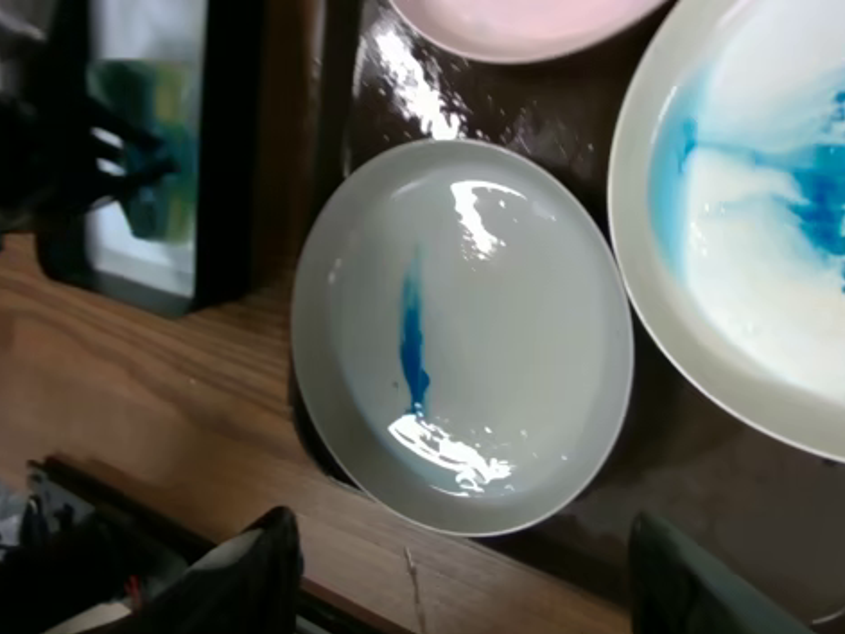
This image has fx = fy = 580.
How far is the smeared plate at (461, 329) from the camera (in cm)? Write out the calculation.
True span ≈ 18.4 cm
Edges: (462, 142), (462, 534)
Span in pixels = 534 - 142 = 392 px
Depth = focal length × true span / span in pixels = 580 × 18.4 / 392 = 27.2 cm
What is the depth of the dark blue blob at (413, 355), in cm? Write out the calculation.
True span ≈ 7.3 cm
Edges: (406, 274), (419, 416)
Span in pixels = √((419 - 406)² + (416 - 274)²) = 143 px
Depth = focal length × true span / span in pixels = 580 × 7.3 / 143 = 29.6 cm
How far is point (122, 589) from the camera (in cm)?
40.5
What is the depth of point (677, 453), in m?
0.241
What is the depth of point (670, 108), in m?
0.221
